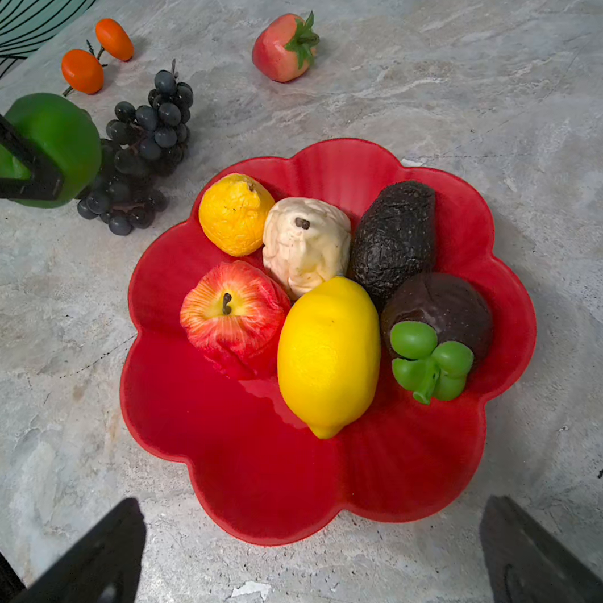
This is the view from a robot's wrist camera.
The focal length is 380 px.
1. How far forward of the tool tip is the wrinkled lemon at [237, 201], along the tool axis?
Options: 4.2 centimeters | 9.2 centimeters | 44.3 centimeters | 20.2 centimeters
20.2 centimeters
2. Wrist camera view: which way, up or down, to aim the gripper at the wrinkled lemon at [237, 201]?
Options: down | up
up
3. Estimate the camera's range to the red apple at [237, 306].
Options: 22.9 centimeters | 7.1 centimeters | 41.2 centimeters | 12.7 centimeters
22.9 centimeters
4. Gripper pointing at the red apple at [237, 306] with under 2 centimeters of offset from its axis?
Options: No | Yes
No
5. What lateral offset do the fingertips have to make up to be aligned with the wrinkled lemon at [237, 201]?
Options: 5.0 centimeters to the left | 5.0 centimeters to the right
5.0 centimeters to the left
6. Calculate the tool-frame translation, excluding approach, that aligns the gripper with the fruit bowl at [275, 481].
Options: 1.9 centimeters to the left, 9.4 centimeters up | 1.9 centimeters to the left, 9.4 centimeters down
1.9 centimeters to the left, 9.4 centimeters down
